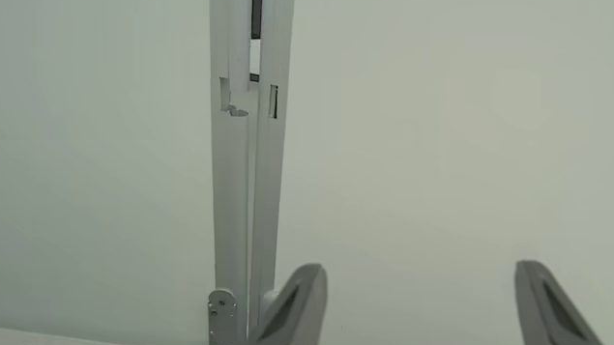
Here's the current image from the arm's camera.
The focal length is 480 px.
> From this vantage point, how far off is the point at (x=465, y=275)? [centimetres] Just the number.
57.7
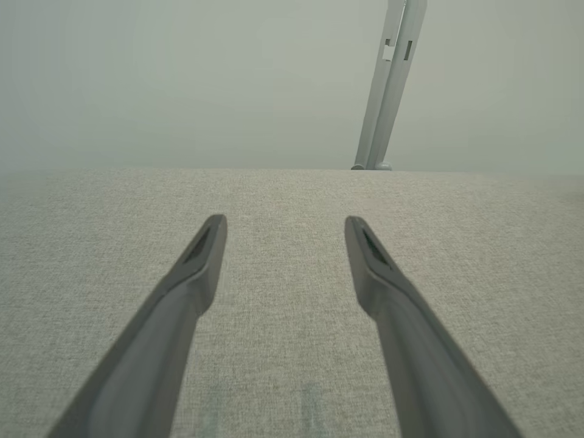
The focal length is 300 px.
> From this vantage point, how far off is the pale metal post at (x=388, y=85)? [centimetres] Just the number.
61.7
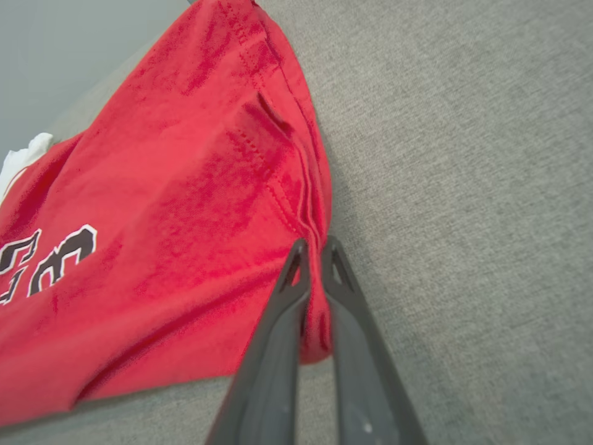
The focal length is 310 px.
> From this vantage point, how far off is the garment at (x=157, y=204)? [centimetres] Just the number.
15.3
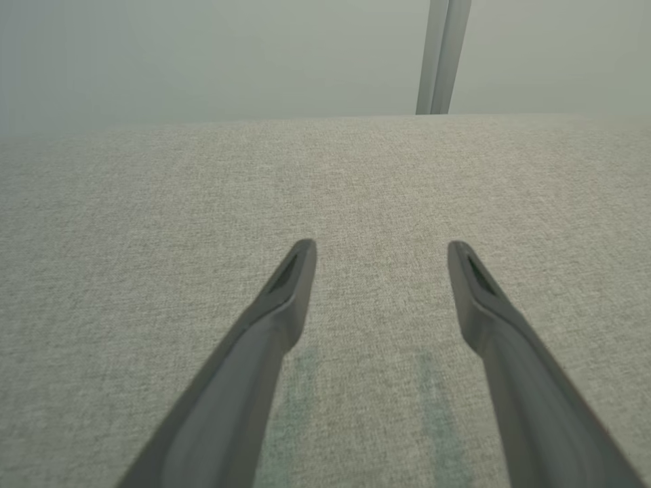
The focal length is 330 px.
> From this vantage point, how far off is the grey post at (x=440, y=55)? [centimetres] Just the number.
56.4
